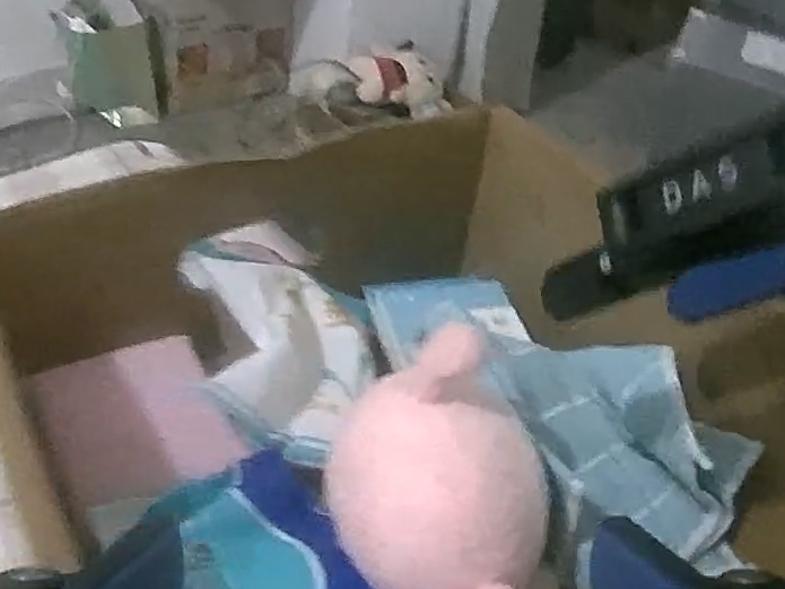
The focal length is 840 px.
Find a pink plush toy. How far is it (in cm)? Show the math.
Pixel: (437, 490)
Opposite edges: (354, 563), (542, 471)
Apparent span = √((542 − 354)² + (563 − 471)²) = 209 px
True span ≈ 6.8 cm
Depth = focal length × true span / apparent span = 840 × 6.8 / 209 = 27.3 cm
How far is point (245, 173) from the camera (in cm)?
37.2
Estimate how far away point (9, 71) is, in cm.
172.6
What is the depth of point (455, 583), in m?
0.253
